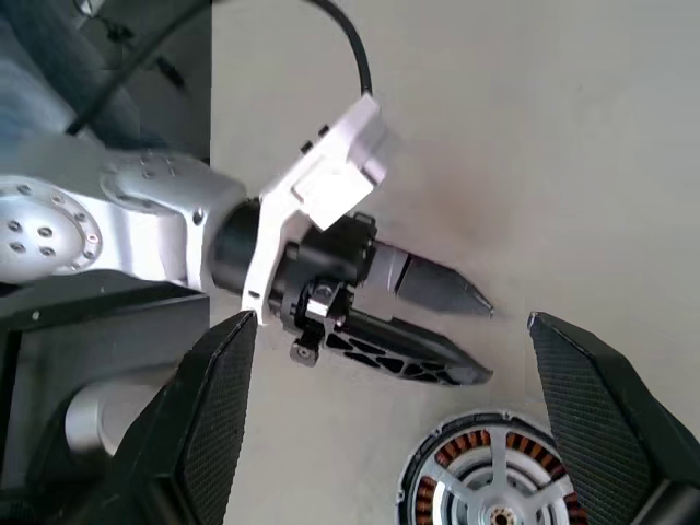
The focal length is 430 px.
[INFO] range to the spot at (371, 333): 18.0 cm
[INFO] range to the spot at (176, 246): 18.6 cm
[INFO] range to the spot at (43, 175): 17.5 cm
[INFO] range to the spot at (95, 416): 41.8 cm
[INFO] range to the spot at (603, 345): 8.4 cm
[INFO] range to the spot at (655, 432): 6.6 cm
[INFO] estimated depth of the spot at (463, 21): 31.7 cm
